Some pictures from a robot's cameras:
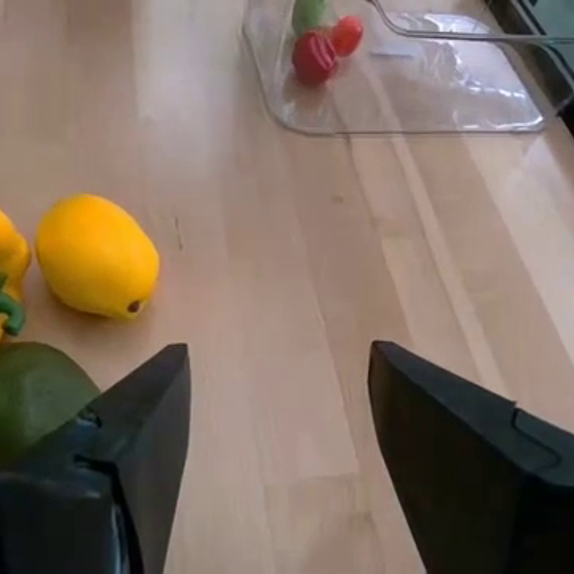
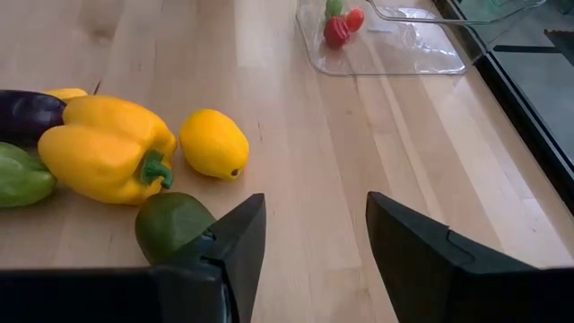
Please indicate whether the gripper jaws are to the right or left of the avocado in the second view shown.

Right

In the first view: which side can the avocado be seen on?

Left

